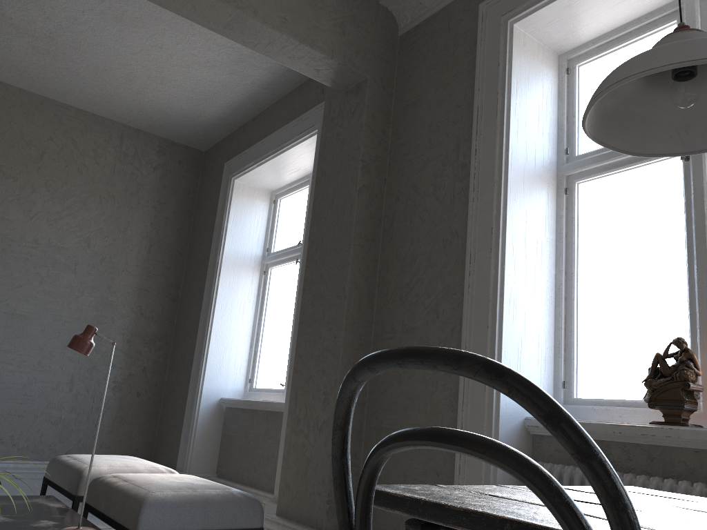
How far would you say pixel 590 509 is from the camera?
0.98 metres

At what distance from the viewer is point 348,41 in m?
3.52

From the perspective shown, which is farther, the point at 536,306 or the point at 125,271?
the point at 125,271

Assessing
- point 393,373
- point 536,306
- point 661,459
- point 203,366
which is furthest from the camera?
point 203,366

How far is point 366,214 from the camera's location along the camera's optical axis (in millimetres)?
3423

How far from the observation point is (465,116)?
313 cm

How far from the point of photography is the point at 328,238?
353 centimetres

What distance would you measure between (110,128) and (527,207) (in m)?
4.31

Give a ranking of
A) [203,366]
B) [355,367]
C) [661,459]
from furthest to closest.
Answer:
[203,366], [661,459], [355,367]

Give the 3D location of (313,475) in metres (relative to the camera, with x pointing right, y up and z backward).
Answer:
(-0.34, -1.08, -3.13)

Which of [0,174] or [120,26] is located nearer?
[120,26]

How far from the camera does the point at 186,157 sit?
6.04 m

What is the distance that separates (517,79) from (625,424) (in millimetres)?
1655

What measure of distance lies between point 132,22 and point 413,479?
348 centimetres

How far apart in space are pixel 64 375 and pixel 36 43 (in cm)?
262

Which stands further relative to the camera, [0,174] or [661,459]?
[0,174]

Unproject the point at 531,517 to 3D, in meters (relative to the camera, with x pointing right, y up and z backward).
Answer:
(0.21, -0.34, -0.83)

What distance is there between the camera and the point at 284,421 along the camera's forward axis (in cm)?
378

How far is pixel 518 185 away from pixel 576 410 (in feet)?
3.40

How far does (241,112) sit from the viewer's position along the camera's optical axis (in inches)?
208

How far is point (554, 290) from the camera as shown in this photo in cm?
289

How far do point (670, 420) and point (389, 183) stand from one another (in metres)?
1.94

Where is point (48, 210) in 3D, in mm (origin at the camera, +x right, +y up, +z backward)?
(-2812, 460, -5191)
